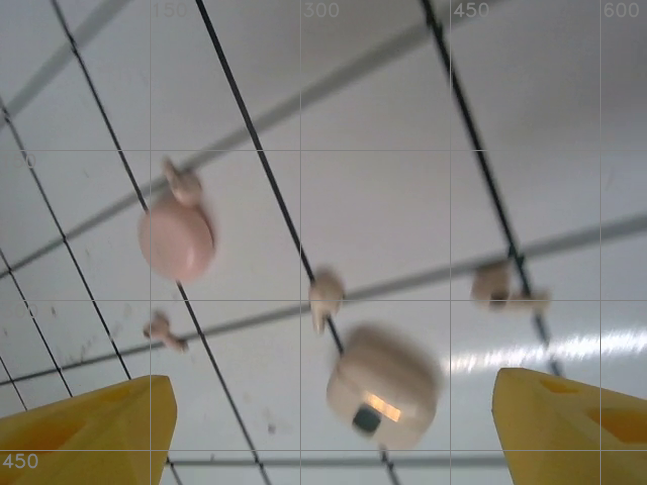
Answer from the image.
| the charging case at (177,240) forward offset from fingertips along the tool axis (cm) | 14 |
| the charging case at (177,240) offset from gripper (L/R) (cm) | left by 9 |
